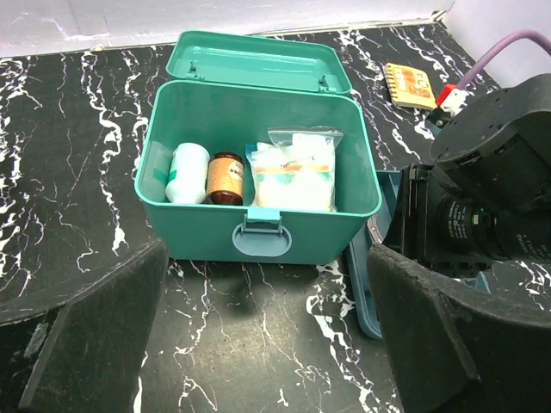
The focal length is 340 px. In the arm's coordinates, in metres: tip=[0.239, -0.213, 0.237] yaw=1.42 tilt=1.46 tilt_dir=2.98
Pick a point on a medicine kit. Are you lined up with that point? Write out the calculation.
Medicine kit: pixel (236, 88)
Where the gripper would land if lowered vertically: (234, 351)
Error right in the picture ≈ -0.022 m
Error up in the picture ≈ 0.240 m
Picture right, in the arm's axes = (cos(yaw), sin(yaw)) = (cos(1.42), sin(1.42)) = (0.150, 0.989)
Picture up, in the arm's axes = (-sin(yaw), cos(yaw)) = (-0.989, 0.150)
Move = error right × picture right + error up × picture up = -0.022 × (0.150, 0.989) + 0.240 × (-0.989, 0.150) = (-0.241, 0.014) m
Goal = tip + move = (0.239, -0.213) + (-0.241, 0.014) = (-0.002, -0.199) m
Distance to move = √((-0.241)² + 0.014²) = 0.241 m
Lined up (within 0.02 m)? 0.241 ≥ 0.02, so no
